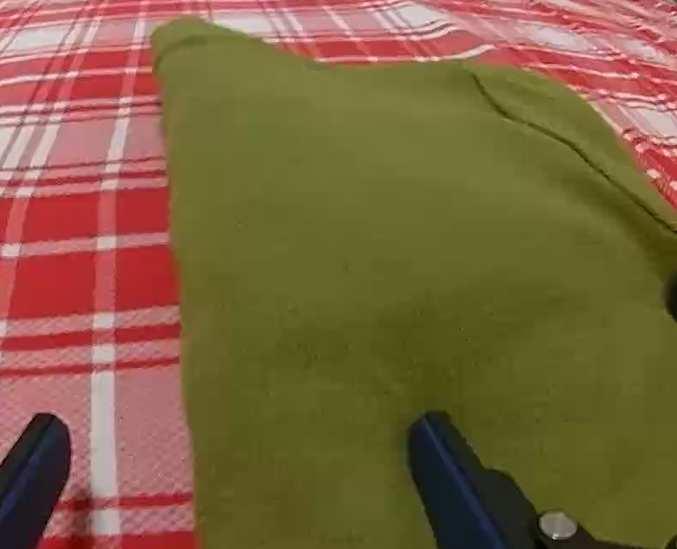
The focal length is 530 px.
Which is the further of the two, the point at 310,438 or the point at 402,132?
the point at 402,132

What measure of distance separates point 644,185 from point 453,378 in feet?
0.439

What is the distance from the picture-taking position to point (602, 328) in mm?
154

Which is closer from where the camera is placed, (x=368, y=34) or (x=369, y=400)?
(x=369, y=400)

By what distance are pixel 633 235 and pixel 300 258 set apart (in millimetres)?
133

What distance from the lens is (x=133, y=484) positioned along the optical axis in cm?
11.3

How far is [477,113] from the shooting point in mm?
221

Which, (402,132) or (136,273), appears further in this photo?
(402,132)

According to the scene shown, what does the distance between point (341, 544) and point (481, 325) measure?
7.4cm

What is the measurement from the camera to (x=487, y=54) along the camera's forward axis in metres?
0.362

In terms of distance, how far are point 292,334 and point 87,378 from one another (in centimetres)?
5.9

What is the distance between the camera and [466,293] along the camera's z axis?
0.500 ft

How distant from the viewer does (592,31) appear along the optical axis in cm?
50.9

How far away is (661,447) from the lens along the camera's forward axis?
0.131 meters

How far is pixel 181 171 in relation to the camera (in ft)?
0.593

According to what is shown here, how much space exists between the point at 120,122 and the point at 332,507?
21.3 centimetres

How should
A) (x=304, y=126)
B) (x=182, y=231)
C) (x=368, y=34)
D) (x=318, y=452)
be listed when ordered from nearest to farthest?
(x=318, y=452)
(x=182, y=231)
(x=304, y=126)
(x=368, y=34)

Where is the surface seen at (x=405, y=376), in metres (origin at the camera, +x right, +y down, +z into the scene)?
(0.018, 0.026, 0.135)

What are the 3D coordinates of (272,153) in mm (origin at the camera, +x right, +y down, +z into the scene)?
(-23, -44, 184)

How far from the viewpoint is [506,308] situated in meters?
0.152

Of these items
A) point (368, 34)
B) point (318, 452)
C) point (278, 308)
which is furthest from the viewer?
point (368, 34)

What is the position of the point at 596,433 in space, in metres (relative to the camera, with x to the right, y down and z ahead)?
(0.075, 0.044, 0.132)

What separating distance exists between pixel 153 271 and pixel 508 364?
0.116 meters
